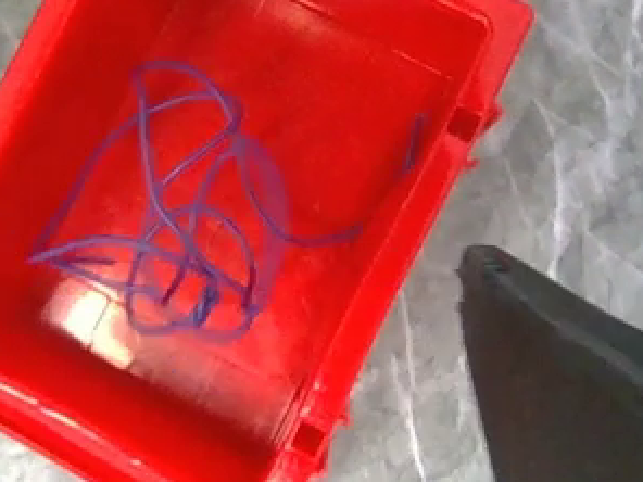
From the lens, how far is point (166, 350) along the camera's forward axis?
32.2 centimetres

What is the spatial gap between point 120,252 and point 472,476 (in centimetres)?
13.7

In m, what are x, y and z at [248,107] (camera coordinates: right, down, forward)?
(-0.026, -0.046, 0.320)

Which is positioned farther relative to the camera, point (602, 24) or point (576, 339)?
point (602, 24)

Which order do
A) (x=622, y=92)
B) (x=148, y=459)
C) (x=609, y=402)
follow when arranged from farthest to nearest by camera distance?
(x=622, y=92) > (x=148, y=459) > (x=609, y=402)

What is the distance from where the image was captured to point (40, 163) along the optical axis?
0.28 metres

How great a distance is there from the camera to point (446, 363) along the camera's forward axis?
12.58 inches

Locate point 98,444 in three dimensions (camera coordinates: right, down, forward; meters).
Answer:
(-0.067, 0.060, 0.282)

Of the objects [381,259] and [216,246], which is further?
[216,246]

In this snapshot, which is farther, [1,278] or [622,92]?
[622,92]

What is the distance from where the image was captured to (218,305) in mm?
321

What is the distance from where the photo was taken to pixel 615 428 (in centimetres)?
9.4

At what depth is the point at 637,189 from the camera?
0.32 m

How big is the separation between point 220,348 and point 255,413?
24mm

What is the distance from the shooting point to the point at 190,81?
320mm

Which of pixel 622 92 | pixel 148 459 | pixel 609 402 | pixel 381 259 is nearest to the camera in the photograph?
pixel 609 402

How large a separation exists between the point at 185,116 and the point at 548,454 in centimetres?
23.0

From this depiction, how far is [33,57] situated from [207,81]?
84 mm

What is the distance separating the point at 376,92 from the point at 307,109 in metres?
0.02

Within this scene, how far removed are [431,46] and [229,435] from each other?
0.468ft

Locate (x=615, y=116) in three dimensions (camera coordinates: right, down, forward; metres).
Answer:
(0.095, -0.042, 0.317)

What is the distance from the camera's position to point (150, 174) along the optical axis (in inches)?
12.62

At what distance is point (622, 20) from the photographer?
0.32m
